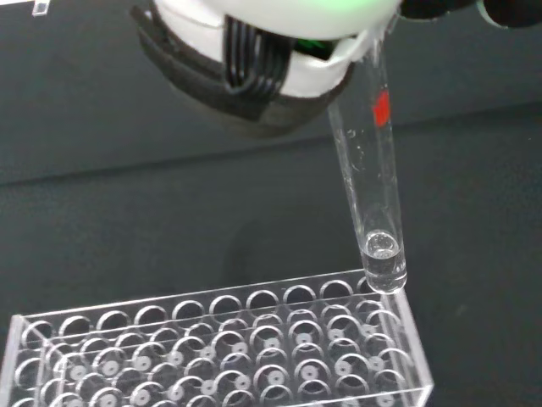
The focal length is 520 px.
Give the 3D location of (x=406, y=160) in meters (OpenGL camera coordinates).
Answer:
(0.125, 0.041, -0.487)

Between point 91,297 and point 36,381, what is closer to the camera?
point 36,381

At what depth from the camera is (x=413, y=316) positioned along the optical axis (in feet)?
1.286

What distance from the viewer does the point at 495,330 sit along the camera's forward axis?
0.380 m

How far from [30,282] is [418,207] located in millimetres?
336

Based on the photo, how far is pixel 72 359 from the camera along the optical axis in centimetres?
38.1

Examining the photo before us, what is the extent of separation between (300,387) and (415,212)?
7.16 inches

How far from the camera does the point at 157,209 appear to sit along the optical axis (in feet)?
1.559

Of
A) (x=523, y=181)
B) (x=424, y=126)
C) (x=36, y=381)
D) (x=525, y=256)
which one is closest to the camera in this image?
(x=36, y=381)

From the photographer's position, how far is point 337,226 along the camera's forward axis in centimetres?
44.7

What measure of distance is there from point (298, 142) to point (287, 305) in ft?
0.587

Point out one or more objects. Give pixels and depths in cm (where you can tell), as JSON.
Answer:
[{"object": "clear test tube", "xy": [378, 186]}, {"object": "rack", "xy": [219, 348], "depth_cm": 38.5}]

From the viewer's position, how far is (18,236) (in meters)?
0.468

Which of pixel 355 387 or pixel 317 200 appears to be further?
pixel 317 200

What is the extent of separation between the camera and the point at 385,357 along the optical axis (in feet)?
1.218

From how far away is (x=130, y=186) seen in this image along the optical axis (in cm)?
49.4

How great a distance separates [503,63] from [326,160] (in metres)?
0.234

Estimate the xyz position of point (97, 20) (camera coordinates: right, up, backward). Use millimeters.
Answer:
(-226, 237, -673)
